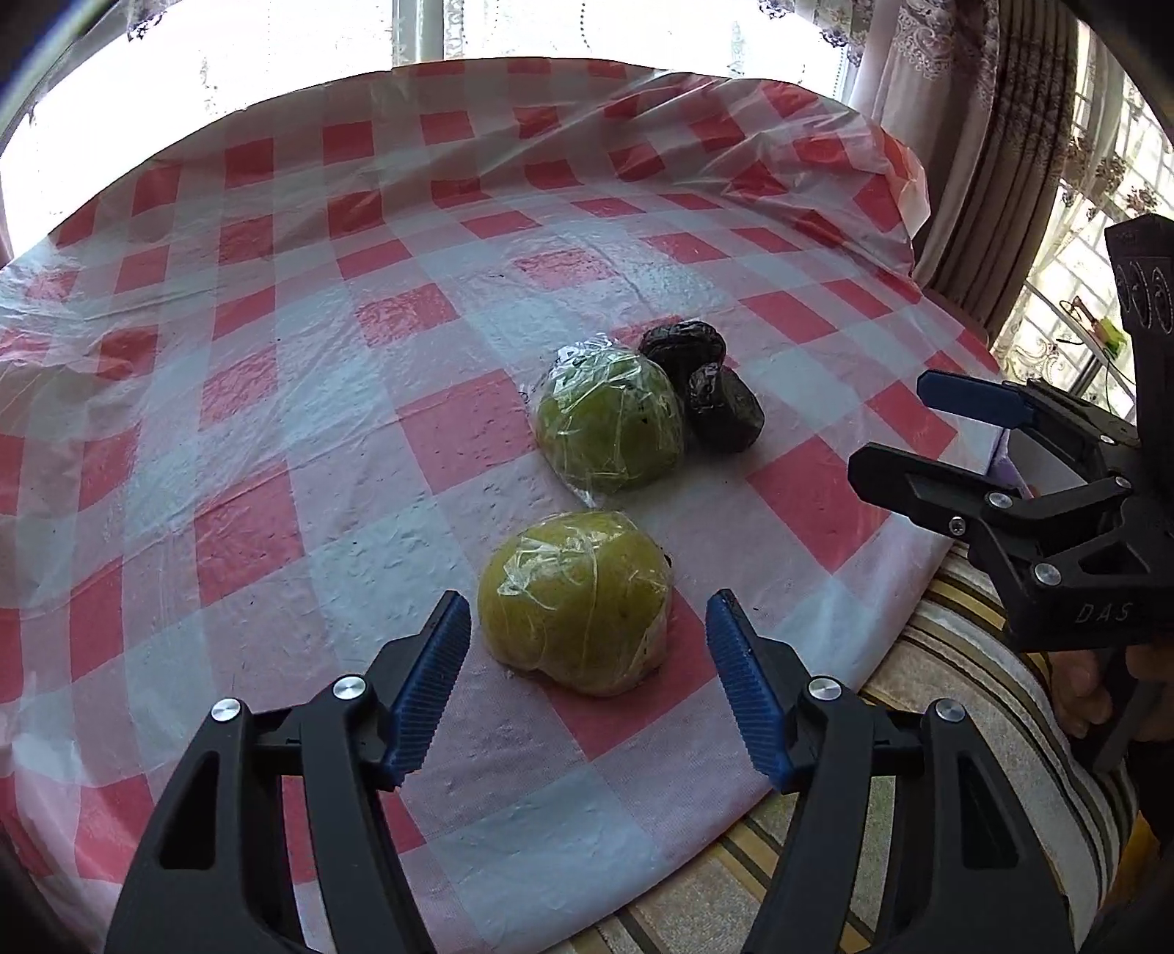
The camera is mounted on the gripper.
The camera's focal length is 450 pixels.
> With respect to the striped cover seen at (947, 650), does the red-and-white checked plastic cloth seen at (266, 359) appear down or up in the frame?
up
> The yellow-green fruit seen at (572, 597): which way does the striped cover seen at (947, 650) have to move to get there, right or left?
left
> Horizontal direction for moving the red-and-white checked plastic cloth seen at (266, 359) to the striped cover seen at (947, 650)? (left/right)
right
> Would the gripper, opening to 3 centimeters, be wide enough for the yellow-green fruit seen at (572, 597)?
No.
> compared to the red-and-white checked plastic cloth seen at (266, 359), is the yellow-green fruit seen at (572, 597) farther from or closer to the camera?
closer
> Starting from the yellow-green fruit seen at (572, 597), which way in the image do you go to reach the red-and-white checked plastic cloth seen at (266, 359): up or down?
up
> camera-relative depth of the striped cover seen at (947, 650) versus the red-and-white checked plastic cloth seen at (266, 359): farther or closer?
closer
